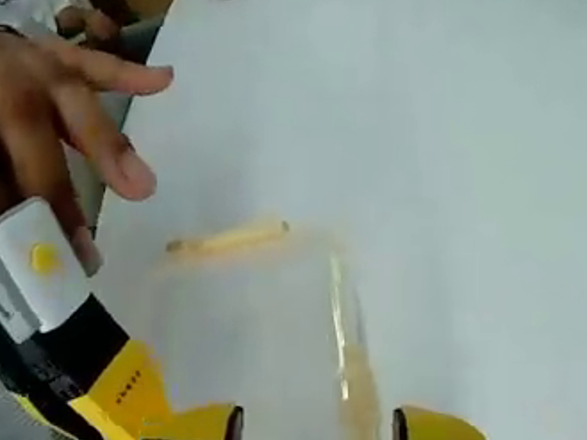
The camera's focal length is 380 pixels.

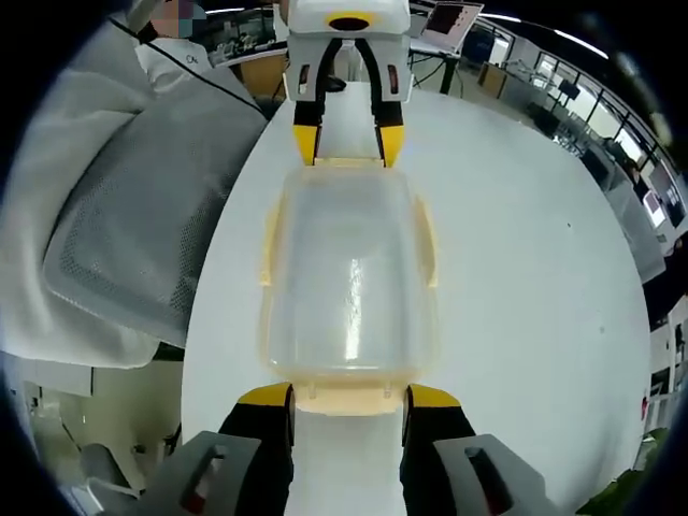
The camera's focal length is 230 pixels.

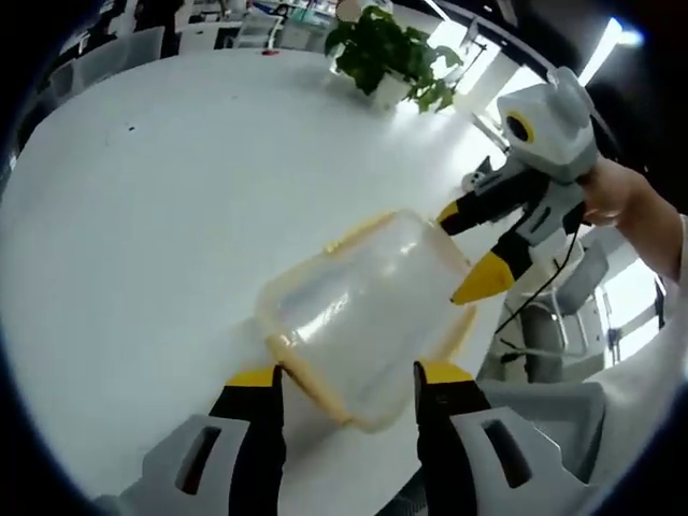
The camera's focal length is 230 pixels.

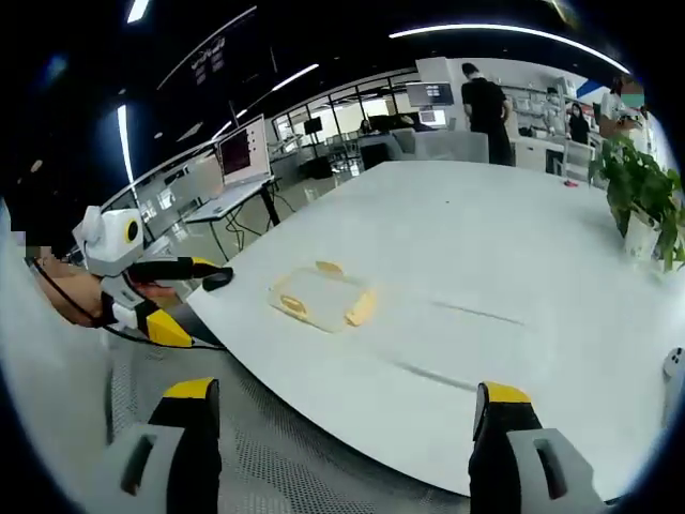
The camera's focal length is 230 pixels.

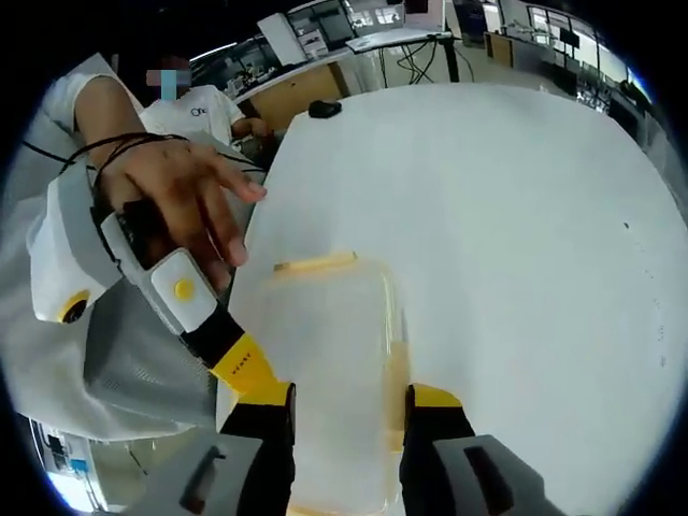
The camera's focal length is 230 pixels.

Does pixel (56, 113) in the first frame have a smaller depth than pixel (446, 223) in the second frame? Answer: Yep.
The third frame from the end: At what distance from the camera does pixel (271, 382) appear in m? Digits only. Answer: 0.081
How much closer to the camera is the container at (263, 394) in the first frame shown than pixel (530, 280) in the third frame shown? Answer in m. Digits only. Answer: 1.820
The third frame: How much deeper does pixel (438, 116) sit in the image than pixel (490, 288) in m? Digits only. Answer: 0.680
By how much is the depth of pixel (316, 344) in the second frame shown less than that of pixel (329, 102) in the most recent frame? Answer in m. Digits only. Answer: 0.223
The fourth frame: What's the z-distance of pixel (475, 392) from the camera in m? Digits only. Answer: 0.185
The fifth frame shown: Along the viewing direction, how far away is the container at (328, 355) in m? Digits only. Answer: 0.197
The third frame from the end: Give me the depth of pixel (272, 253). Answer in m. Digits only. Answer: 0.206
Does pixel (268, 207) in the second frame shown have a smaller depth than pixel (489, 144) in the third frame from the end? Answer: Yep.
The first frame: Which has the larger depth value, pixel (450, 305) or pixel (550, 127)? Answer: pixel (550, 127)
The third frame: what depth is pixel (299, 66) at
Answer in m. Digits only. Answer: 0.537
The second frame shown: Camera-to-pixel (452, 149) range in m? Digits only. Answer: 0.324
